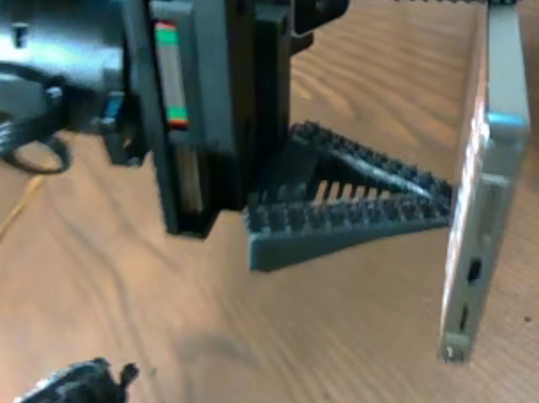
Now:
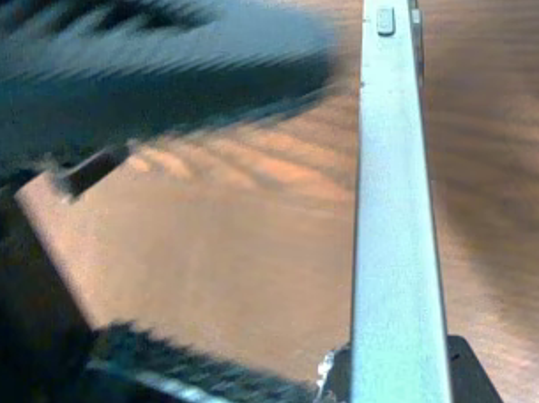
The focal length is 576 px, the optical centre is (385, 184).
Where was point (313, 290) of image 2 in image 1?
hidden
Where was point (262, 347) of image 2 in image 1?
[393, 287]
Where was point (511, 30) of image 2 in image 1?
out of view
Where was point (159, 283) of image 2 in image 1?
hidden
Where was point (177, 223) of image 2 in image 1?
hidden
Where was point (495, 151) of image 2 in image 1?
out of view
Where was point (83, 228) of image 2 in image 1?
hidden
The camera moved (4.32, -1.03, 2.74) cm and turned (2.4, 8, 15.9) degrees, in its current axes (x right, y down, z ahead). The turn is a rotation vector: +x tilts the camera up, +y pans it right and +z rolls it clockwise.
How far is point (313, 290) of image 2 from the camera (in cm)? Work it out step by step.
In image 1: hidden, so can't triangulate
Estimated depth: about 30.1 cm
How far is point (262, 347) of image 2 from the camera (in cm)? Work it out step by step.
In image 1: (393, 287)
Lens distortion: small
Corrected for the turn = (393, 287) rotated by (-2.4, -8, -15.9) degrees = (345, 317)
Parallax in x = 345 - 262 = 83 px
Pixels from centre = 345 - 385 = -40 px
Depth = (focal length * move right - pixels from centre * move ahead) / parallax = (576 * 4.32 - (-40) * 2.74) / 83 = (2488.32 - (-109.6)) / 83 = 2597.92 / 83 = 31.3 cm
